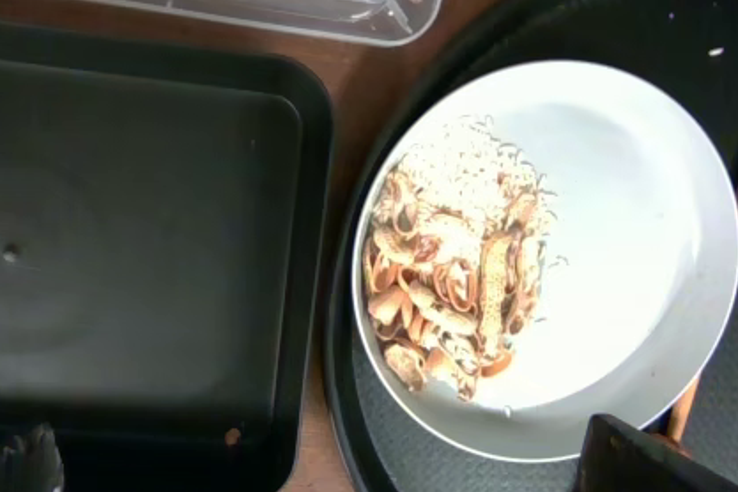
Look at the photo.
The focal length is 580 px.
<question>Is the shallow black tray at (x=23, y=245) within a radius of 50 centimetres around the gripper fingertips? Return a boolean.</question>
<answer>true</answer>
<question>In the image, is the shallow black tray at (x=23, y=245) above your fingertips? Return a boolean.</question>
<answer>true</answer>
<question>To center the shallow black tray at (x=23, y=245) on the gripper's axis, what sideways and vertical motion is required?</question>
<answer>13.5 centimetres left and 4.0 centimetres down</answer>
